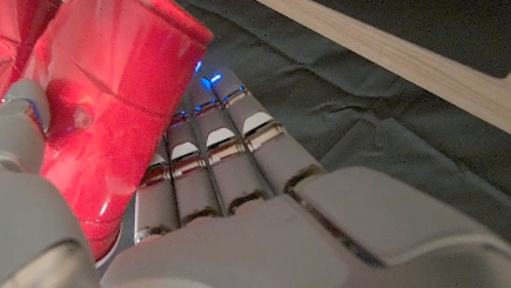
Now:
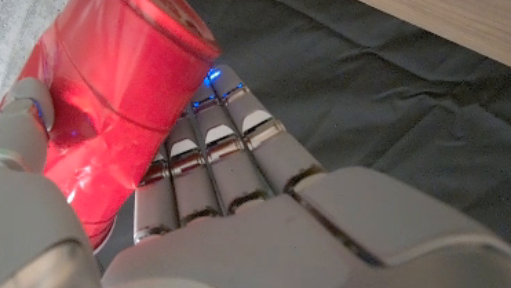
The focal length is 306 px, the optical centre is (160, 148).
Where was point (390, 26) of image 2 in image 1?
[320, 45]
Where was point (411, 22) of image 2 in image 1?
[336, 42]
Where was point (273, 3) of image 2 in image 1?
[220, 19]
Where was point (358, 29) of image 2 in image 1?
[295, 47]
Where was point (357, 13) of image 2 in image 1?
[293, 31]
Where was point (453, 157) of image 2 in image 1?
[374, 166]
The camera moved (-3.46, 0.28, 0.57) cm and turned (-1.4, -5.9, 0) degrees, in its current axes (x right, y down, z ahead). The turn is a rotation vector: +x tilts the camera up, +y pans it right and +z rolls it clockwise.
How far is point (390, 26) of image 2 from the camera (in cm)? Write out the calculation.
In image 1: (320, 45)
Lens distortion: small, but non-square pixels can throw off triangulation
Estimated depth ≈ 47.0 cm
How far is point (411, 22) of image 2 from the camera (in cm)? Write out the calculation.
In image 1: (336, 42)
Lens distortion: small, but non-square pixels can throw off triangulation
Estimated depth ≈ 44.6 cm
